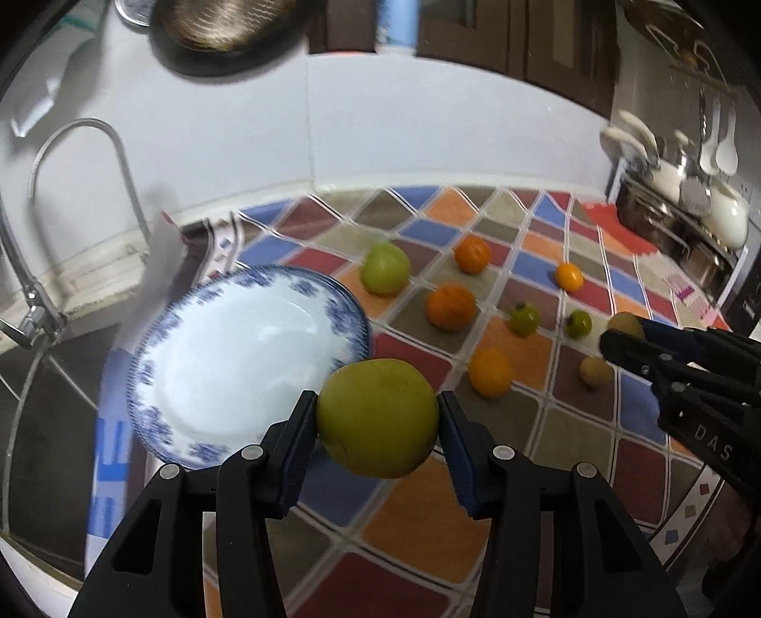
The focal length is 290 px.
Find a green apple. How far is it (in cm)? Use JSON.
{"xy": [384, 273], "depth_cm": 25.5}
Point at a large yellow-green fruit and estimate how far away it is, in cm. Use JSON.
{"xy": [376, 408], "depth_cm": 9.6}
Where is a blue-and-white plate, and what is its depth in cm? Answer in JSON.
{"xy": [223, 365], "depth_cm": 21.5}
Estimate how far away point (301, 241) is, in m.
0.360
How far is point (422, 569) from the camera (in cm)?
11.8
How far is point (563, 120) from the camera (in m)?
0.382
